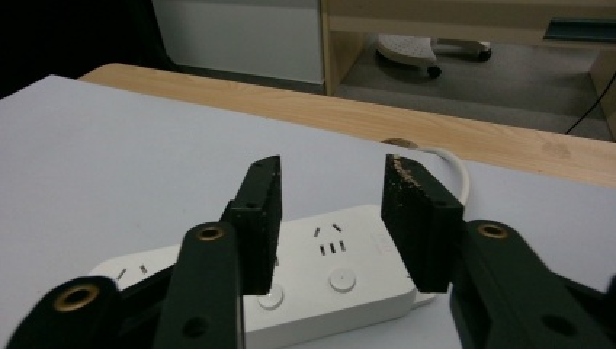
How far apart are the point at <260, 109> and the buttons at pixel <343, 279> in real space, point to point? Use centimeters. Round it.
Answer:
31 cm
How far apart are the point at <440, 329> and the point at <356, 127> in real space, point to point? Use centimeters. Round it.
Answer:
25 cm
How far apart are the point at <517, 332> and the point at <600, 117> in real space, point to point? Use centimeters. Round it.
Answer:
177 cm
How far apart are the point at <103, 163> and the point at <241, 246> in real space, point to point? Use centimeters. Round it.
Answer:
33 cm
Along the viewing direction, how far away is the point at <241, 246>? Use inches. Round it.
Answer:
3 in
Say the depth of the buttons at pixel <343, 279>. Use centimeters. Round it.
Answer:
18 cm
